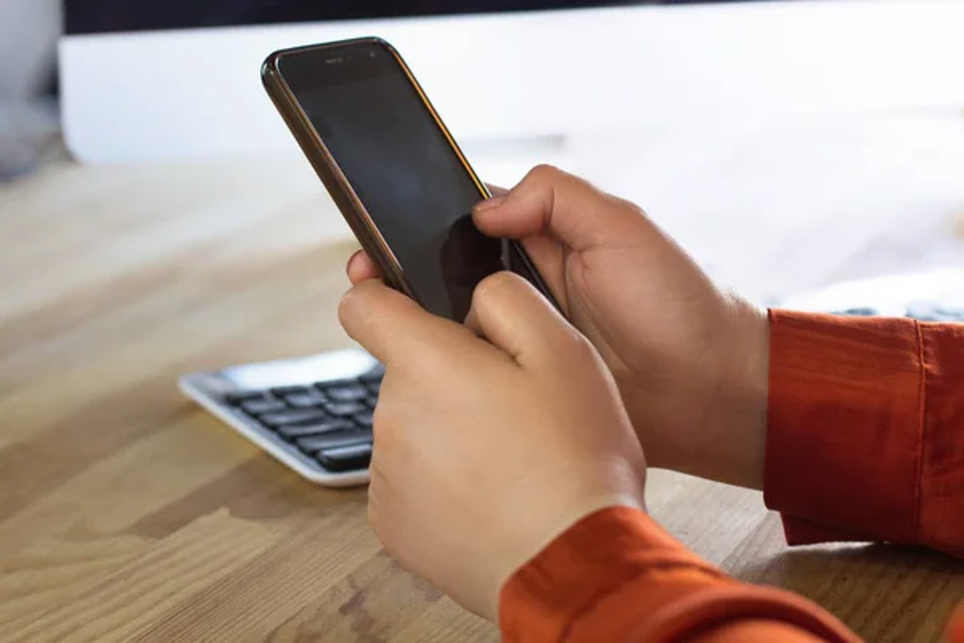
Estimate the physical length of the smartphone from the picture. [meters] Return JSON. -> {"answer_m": 0.142}
